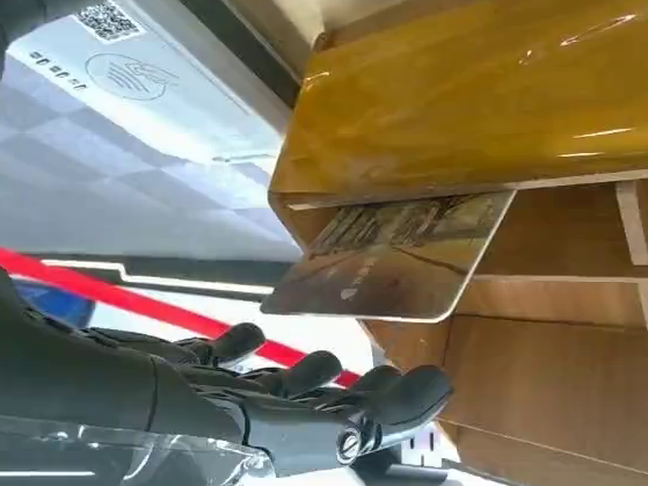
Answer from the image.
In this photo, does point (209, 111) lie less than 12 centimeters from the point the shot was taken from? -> No.
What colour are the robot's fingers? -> The robot's fingers are black.
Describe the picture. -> A dark robotic hand is near a card sticking out of a brown, box-like object with shiny tape on it, with a white panel and a red strip to the left.
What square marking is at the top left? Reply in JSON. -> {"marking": "QR code"}
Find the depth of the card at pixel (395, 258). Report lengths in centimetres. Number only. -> 11.3
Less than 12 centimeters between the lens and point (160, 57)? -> No.
